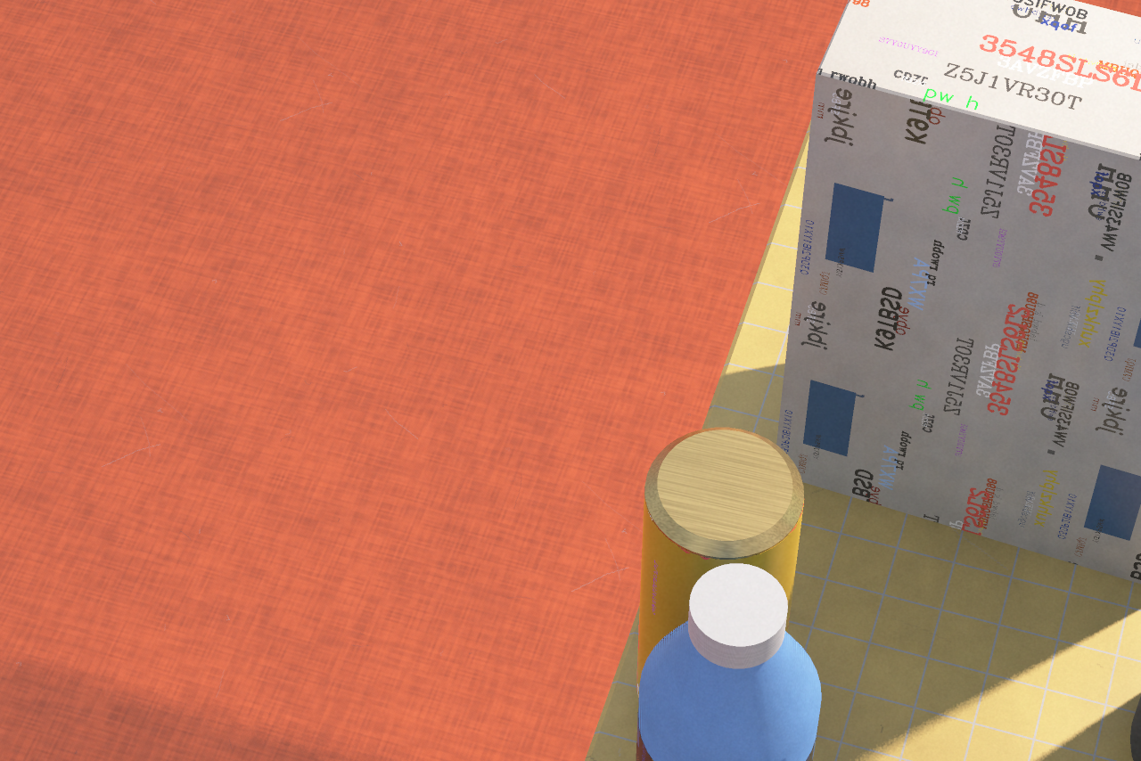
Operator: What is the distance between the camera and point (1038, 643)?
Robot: about 1008 mm
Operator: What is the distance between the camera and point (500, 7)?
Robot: about 2410 mm
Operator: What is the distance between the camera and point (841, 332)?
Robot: about 972 mm
